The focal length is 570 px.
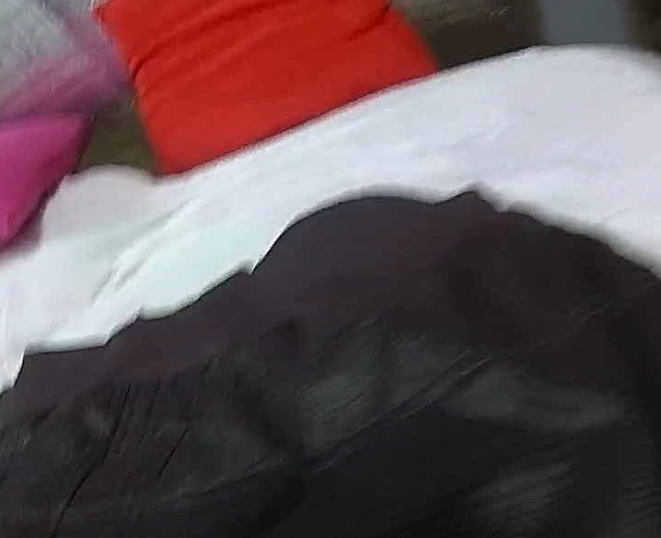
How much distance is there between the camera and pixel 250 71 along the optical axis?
0.684m

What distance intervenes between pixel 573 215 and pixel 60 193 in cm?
55.7

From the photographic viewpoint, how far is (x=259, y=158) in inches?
23.11

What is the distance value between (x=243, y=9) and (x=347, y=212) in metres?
0.506

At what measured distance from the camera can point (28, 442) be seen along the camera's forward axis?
9.78 inches

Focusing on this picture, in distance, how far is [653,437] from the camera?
150 millimetres

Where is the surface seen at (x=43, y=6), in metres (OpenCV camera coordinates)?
(-0.413, -0.466, 0.775)

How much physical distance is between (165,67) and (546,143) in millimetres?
526

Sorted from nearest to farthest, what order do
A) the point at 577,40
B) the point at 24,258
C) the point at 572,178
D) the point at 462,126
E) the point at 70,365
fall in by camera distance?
the point at 70,365 < the point at 572,178 < the point at 462,126 < the point at 24,258 < the point at 577,40

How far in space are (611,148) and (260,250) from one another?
0.937ft

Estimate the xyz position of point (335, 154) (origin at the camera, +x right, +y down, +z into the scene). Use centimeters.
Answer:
(0.9, -10.7, 52.2)

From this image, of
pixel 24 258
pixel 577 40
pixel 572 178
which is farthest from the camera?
pixel 577 40

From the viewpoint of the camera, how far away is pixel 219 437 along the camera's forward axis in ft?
0.648

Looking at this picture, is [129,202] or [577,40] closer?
[129,202]

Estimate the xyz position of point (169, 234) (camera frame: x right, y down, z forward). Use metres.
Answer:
(-0.155, -0.037, 0.544)

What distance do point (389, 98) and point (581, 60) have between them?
21.7 cm

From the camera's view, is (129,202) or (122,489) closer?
(122,489)

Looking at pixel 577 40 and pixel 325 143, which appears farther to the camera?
pixel 577 40

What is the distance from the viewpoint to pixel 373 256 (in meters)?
0.278

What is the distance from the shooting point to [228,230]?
493 millimetres

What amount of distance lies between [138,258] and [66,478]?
35.4 cm

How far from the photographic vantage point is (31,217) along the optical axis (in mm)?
594

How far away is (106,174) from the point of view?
67.0 centimetres
